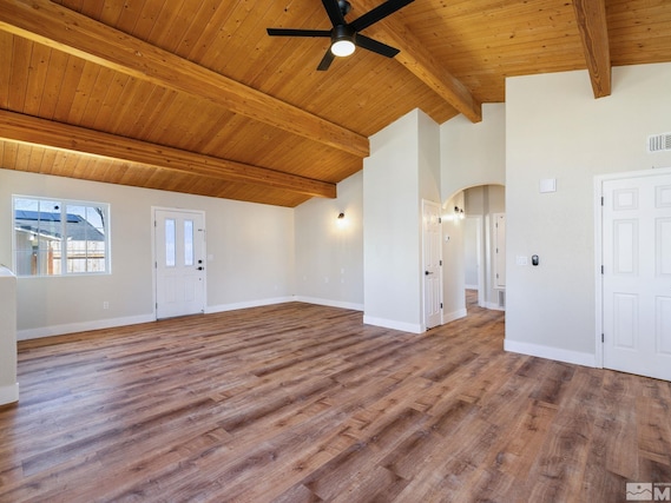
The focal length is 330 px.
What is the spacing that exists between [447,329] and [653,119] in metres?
3.64

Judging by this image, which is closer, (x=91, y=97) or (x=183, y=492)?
(x=183, y=492)

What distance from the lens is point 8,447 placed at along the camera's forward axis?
213 cm

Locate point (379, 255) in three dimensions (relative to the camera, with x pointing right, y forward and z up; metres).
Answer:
(0.76, 5.81, -0.06)

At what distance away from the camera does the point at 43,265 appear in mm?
4994

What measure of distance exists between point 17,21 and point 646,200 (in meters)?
5.94

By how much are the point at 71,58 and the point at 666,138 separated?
600 centimetres

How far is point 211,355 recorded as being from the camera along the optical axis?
13.6 ft

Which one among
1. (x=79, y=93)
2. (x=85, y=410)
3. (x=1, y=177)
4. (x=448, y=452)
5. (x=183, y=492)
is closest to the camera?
(x=183, y=492)

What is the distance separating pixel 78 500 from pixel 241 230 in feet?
20.5

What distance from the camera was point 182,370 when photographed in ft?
11.8

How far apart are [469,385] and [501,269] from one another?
15.6 ft

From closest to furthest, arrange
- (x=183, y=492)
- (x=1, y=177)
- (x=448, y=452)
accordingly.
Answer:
(x=183, y=492)
(x=448, y=452)
(x=1, y=177)

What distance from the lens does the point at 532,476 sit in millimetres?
1978

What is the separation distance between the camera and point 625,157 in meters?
3.67

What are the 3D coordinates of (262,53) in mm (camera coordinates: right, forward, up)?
(-807, 3550, 2172)

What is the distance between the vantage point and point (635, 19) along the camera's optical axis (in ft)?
9.89

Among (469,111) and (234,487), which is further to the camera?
(469,111)

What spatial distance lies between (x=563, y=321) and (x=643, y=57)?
290 cm

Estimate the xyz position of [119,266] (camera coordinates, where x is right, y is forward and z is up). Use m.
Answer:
(-3.92, 5.74, -0.28)

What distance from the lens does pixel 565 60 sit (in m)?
3.82

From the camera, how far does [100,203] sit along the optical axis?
219 inches

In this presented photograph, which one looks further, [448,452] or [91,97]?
[91,97]
